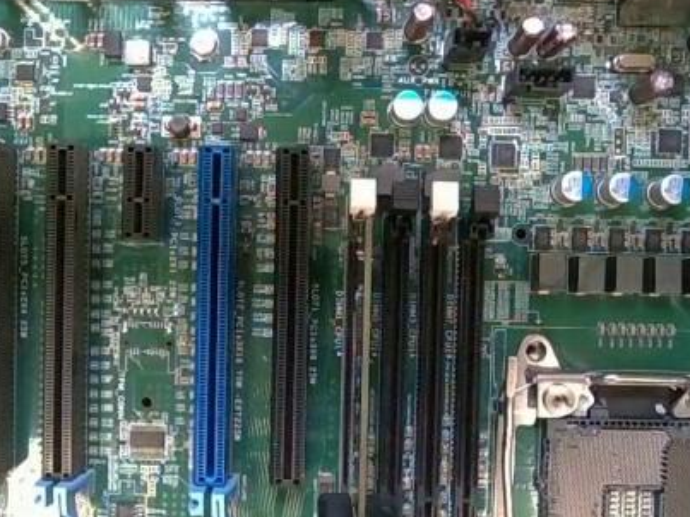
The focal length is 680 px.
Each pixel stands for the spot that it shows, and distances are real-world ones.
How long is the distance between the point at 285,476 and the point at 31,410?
7.4cm

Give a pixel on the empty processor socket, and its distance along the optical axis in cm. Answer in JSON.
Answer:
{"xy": [648, 516], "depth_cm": 18.6}

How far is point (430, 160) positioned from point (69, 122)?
0.10 meters

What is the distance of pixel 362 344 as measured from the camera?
0.18 meters

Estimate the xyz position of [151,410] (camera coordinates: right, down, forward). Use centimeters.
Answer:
(-5.4, 4.2, 18.3)

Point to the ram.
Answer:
[363, 404]

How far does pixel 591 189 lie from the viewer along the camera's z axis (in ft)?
0.63

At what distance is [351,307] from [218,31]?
3.35 inches

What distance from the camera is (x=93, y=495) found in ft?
0.59

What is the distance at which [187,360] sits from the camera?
0.18 meters

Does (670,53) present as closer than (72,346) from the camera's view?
No

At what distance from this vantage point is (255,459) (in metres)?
0.18

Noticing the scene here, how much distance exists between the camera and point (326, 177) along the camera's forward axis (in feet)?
0.62

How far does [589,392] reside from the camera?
18.7 centimetres

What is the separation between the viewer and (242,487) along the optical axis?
183 millimetres

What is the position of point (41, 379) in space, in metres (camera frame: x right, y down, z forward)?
(-0.084, 0.034, 0.180)

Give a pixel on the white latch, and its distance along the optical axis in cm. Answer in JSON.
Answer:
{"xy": [360, 201], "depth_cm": 17.2}

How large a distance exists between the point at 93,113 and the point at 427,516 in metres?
0.14
